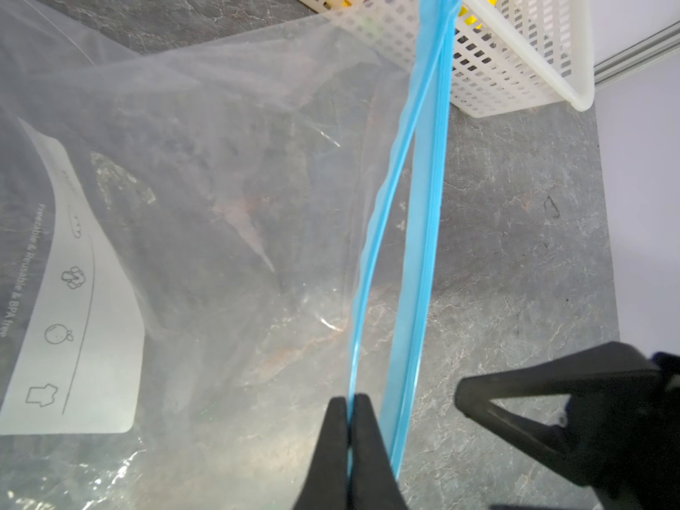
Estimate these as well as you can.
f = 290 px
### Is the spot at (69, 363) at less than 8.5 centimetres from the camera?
no

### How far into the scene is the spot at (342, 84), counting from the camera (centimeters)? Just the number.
25.1

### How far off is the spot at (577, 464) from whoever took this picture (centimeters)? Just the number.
13.4

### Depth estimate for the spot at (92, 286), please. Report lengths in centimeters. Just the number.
15.4

